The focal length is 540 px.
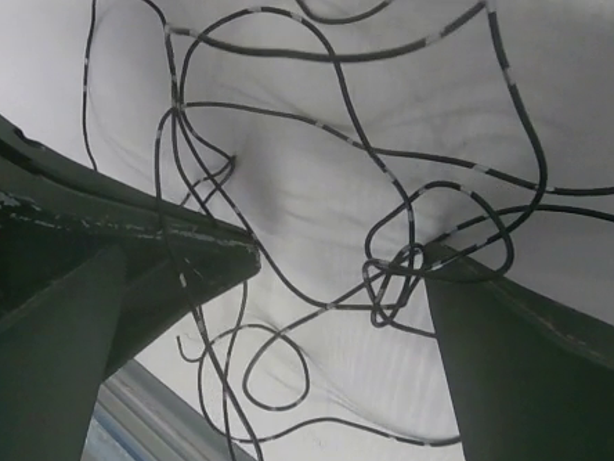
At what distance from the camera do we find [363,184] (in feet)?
0.534

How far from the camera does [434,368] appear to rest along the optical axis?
174 millimetres

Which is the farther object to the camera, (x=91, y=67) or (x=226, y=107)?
(x=91, y=67)

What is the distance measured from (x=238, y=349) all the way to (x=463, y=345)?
13.9cm

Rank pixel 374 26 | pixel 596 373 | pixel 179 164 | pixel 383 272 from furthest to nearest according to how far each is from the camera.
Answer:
1. pixel 179 164
2. pixel 383 272
3. pixel 374 26
4. pixel 596 373

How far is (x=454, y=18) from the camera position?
12.7 centimetres

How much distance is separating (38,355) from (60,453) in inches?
0.97

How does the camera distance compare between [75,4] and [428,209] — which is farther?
[75,4]

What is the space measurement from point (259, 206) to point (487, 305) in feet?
0.342

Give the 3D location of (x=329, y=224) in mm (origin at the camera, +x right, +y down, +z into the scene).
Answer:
(7, -2, 178)

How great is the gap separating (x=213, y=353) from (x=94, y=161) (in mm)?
110

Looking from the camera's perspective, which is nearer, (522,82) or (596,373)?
(596,373)

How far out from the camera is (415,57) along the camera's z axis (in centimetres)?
13.6

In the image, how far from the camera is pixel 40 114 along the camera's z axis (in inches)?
10.79

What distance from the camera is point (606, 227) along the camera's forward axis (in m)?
0.125

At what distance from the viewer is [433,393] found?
17.9 centimetres

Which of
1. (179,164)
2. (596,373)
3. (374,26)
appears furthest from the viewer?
(179,164)

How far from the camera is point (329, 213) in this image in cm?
17.6

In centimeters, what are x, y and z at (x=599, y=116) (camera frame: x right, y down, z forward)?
(6.3, -2.5, 11.6)

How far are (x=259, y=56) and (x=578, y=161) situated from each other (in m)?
0.097

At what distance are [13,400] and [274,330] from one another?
0.139 meters

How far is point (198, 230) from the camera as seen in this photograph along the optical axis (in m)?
0.163

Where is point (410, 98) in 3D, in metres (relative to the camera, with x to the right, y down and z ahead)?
(0.027, -0.035, 0.142)
